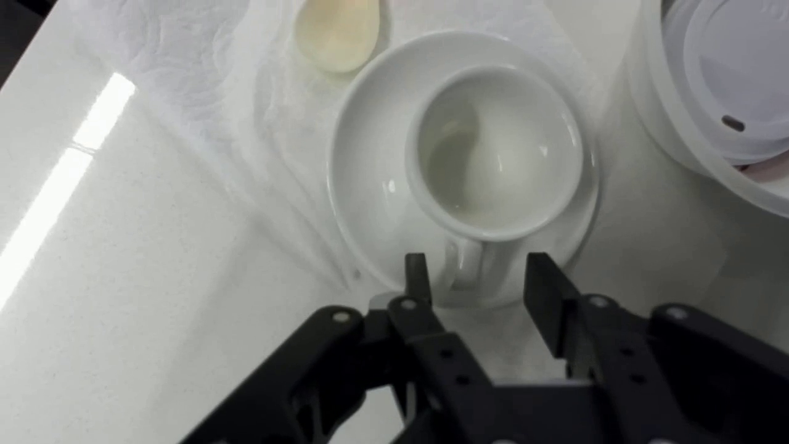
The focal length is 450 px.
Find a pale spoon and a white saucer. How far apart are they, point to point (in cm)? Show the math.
Pale spoon: pixel (338, 33), depth ≈ 19.9 cm
White saucer: pixel (370, 179), depth ≈ 19.3 cm
Difference in the image plane ≈ 6.6 cm
Depth difference = 19.9 − 19.3 = 0.6 cm
Straight-line distance = √(difference in the image plane² + depth difference²) = √(6.6² + 0.6²) = 6.6 cm
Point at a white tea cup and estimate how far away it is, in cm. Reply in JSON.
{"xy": [502, 166], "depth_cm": 20.3}
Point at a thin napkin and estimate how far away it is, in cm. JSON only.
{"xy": [185, 81], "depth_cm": 19.5}
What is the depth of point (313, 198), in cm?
20.0
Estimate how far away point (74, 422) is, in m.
0.19
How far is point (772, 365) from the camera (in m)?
0.10
